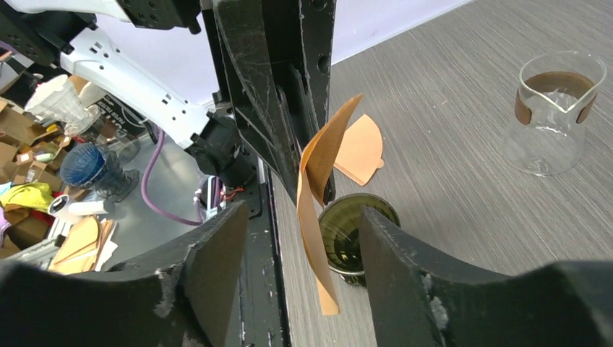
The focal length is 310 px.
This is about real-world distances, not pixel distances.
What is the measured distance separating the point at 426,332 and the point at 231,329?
447 mm

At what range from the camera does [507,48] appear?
0.55 meters

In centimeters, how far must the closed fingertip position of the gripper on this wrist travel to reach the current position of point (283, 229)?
37.4

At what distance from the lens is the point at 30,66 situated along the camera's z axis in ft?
2.07

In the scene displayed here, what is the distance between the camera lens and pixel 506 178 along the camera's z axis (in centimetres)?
42.2

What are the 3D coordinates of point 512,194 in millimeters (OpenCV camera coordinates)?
(268, 27, 407)

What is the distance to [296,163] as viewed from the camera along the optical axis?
0.19 metres

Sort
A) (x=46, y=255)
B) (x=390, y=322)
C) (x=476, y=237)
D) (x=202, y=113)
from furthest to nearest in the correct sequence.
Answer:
(x=46, y=255) → (x=202, y=113) → (x=476, y=237) → (x=390, y=322)

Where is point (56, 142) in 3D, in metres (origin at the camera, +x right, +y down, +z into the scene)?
(-2.281, -0.288, 2.802)

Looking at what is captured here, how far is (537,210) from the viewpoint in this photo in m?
0.39

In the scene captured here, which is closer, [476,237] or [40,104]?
[476,237]

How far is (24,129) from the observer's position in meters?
2.88

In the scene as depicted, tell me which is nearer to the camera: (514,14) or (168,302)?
(168,302)

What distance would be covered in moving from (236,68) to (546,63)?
37.7 centimetres

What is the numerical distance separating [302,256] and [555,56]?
40.7 centimetres

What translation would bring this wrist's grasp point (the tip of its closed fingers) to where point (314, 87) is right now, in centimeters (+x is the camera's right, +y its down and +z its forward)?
(0.7, -6.7, 3.1)

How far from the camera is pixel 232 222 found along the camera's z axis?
0.12 meters

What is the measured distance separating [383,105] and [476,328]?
0.57 metres

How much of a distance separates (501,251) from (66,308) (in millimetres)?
432

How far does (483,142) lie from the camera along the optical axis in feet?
1.53

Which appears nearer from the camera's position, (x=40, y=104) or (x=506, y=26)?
(x=506, y=26)

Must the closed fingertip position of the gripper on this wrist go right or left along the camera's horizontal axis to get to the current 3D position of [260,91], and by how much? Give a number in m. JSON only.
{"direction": "left", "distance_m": 0.023}

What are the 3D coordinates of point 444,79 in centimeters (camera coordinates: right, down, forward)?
(24.7, -17.2, 56.5)

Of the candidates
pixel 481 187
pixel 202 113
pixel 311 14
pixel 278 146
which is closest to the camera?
pixel 311 14

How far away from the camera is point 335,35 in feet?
2.42

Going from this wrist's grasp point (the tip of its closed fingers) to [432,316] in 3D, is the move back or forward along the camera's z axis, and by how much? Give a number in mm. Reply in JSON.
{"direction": "back", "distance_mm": 89}

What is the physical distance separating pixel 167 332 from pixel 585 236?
0.45 m
